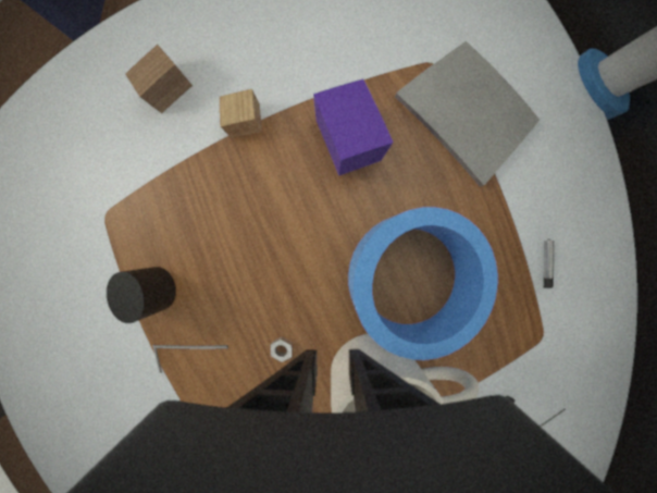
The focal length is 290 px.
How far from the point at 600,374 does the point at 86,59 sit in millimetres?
736

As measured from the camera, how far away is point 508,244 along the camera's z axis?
22.1 cm

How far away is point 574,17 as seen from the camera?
0.782 ft

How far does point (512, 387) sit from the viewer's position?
224 millimetres

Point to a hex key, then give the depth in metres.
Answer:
(185, 347), 0.221 metres

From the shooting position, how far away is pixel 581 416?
0.224 m

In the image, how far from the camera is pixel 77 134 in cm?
22.2

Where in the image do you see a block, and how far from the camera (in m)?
(351, 126), 0.176 m

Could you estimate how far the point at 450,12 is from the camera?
0.218 metres

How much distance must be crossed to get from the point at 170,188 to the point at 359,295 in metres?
0.178

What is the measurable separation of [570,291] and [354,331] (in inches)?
8.77

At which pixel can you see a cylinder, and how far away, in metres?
(139, 293), 0.174 metres

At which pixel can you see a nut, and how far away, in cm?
(277, 353), 21.9 cm

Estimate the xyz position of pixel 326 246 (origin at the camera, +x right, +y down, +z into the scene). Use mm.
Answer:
(-1, 0, 222)

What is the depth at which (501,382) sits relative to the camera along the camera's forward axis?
223 mm

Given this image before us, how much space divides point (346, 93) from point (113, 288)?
0.214 meters

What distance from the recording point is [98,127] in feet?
0.727

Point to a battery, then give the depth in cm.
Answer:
(548, 263), 21.3 cm

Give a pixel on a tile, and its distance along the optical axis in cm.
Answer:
[470, 110], 21.2 cm

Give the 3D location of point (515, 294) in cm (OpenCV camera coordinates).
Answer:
(16.5, 4.2, 22.2)
